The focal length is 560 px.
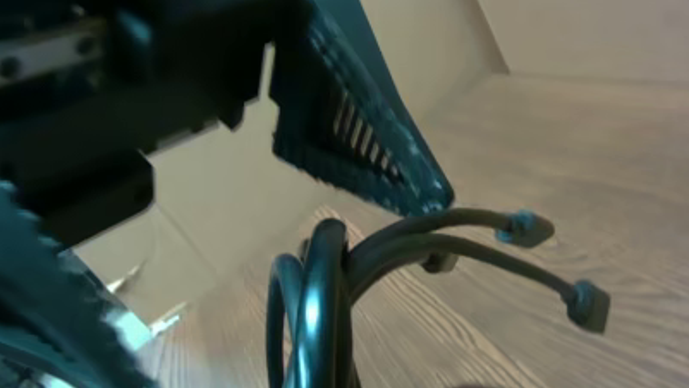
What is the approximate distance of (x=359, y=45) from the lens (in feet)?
0.555

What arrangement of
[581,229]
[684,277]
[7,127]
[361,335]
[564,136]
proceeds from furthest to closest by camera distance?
[564,136] > [361,335] > [581,229] > [684,277] > [7,127]

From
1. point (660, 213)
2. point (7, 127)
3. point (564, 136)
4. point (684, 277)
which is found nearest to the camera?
point (7, 127)

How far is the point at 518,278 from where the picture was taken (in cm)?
54.5

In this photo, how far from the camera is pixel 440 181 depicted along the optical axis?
16.1 centimetres

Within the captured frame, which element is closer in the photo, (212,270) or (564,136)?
(564,136)

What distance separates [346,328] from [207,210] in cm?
86.0

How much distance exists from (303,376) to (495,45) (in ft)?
3.308

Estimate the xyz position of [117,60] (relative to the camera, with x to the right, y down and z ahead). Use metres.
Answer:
(-0.063, -0.037, 0.155)

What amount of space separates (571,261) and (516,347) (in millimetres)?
108

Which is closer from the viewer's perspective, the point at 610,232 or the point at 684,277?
the point at 684,277

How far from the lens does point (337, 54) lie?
0.168 m

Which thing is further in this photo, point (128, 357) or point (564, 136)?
point (564, 136)

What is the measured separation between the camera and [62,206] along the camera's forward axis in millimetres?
156

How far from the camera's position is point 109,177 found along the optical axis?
167mm

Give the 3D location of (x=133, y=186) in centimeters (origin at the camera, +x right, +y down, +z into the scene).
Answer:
(-6.6, -0.2, 17.1)

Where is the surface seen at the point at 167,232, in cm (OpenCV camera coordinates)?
(-28.8, 6.3, 89.5)

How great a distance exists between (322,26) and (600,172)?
1.727 ft

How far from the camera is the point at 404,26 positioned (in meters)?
0.959

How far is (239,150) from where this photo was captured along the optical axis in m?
0.906

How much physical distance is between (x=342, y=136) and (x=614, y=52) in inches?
26.04

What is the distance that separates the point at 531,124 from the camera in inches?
31.01

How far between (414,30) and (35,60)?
88.4 cm
